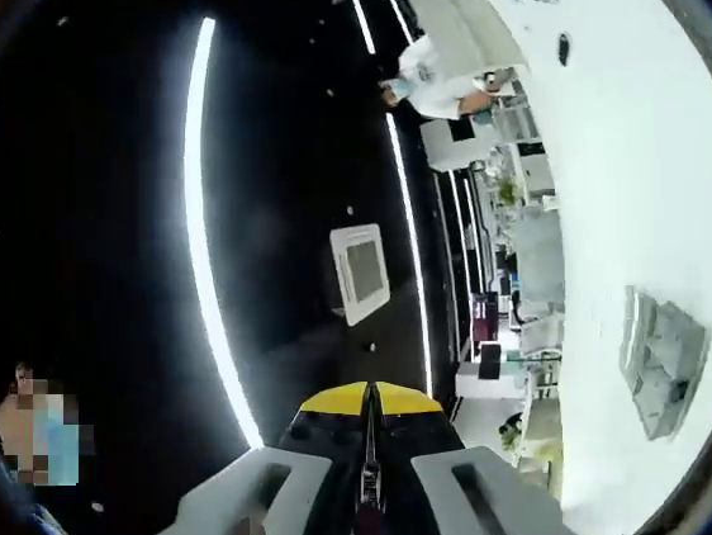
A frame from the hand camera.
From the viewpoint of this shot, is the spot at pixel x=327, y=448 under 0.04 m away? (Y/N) N
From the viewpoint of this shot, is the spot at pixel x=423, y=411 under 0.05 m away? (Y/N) N
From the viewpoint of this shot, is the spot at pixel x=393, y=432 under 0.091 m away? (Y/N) Y
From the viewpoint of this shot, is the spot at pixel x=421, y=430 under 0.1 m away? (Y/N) Y
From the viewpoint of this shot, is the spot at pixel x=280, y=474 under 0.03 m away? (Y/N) N
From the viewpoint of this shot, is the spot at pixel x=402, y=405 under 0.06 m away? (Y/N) N
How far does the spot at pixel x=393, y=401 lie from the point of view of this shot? Somewhere near 0.088 m.
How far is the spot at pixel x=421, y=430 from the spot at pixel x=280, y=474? Around 0.045 m.
